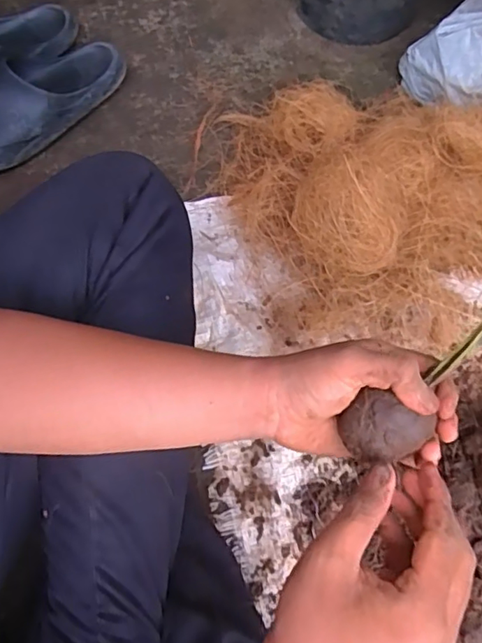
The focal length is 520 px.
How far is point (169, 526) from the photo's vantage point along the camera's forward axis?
46.0 cm

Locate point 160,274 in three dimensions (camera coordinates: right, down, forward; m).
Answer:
(-0.072, -0.043, 0.452)

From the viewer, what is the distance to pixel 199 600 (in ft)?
1.50

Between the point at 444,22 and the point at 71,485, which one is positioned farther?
the point at 444,22

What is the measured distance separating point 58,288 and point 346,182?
0.31m

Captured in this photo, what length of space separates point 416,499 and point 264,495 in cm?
22.7

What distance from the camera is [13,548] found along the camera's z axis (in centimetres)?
43.6

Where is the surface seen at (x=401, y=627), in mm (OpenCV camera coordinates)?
(83, 158, 302)

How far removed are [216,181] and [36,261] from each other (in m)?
0.32

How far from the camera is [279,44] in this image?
81.1 cm

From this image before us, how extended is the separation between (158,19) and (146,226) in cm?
58.3

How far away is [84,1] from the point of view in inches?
33.08

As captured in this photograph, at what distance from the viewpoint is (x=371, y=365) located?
350 millimetres

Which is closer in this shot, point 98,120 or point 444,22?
point 444,22

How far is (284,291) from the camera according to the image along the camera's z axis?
639mm

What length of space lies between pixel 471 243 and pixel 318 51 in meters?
0.43

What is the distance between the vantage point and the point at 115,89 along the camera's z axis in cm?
75.1

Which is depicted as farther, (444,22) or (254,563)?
(444,22)

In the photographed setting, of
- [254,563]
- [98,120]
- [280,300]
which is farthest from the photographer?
[98,120]

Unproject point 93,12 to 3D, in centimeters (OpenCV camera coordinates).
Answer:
(-25.9, -54.0, 83.2)

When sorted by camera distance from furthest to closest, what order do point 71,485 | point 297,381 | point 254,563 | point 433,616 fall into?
point 254,563
point 71,485
point 297,381
point 433,616

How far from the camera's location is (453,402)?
36.6 cm

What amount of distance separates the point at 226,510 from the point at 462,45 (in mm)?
634
